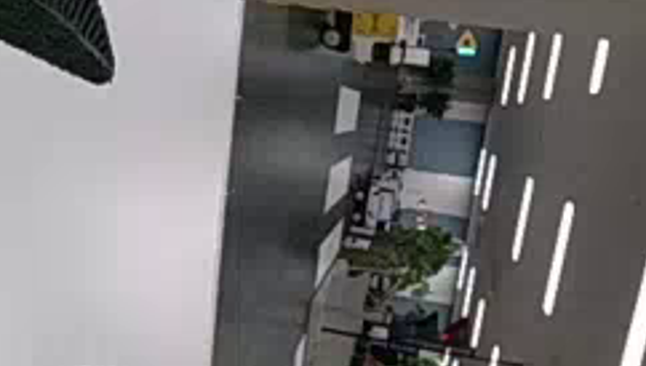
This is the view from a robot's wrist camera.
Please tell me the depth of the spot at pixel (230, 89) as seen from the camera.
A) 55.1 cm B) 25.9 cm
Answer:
A
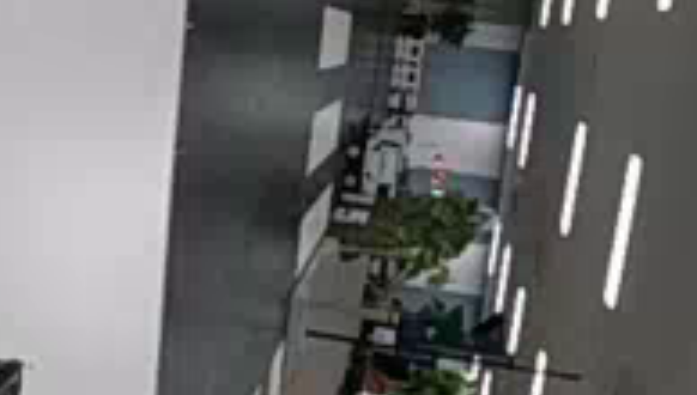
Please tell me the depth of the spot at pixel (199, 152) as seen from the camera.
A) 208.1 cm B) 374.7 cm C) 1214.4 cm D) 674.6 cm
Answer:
B
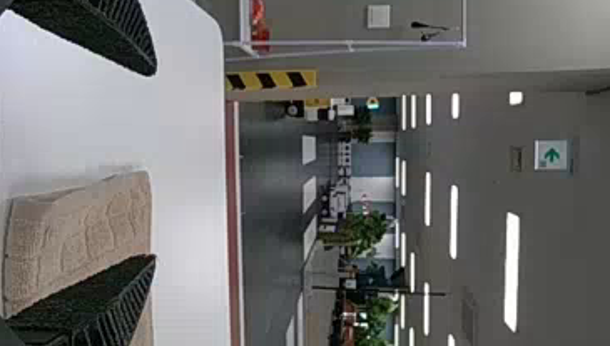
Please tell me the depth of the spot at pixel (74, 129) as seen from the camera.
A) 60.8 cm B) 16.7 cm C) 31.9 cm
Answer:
C
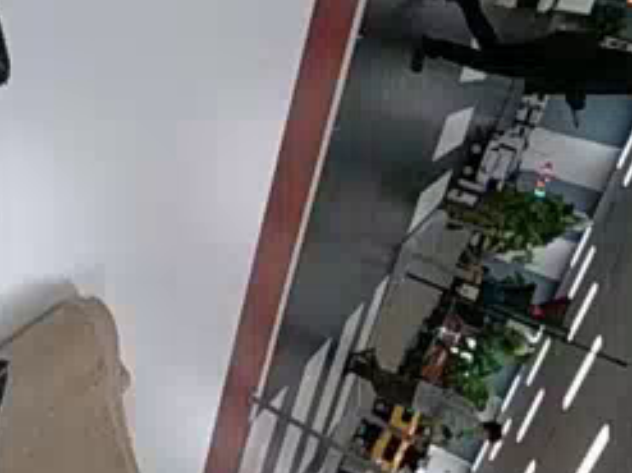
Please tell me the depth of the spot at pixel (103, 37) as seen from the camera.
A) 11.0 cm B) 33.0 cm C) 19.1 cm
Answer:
B
